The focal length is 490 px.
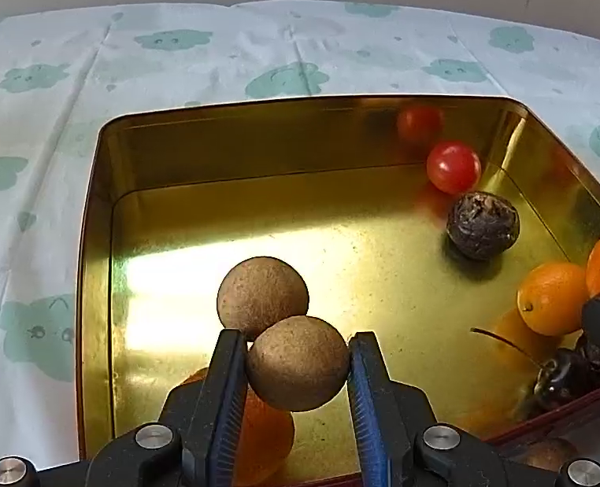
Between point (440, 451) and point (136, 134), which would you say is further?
point (136, 134)

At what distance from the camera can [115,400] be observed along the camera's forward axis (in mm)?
171

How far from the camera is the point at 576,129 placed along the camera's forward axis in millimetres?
342

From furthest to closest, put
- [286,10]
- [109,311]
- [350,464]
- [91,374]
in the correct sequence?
[286,10] → [109,311] → [350,464] → [91,374]

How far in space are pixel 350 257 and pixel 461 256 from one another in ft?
0.190

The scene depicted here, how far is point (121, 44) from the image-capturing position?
371 mm

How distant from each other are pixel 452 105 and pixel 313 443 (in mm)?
192

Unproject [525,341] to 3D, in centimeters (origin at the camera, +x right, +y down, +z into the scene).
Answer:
(10.5, 4.7, 20.7)

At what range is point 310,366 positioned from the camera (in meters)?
0.109

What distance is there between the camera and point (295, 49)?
37.7 cm

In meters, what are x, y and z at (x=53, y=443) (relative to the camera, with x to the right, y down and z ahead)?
(-0.092, 0.077, 0.155)

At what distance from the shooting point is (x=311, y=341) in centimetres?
11.2

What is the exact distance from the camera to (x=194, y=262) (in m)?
0.222

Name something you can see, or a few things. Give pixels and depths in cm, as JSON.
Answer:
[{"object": "gold tin", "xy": [214, 151], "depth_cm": 24.2}, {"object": "brown round fruit", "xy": [297, 363], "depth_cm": 10.9}]

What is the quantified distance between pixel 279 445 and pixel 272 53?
31.4 centimetres

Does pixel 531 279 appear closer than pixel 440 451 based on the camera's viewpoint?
No

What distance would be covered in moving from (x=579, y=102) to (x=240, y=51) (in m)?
0.306

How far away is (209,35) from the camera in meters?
0.386
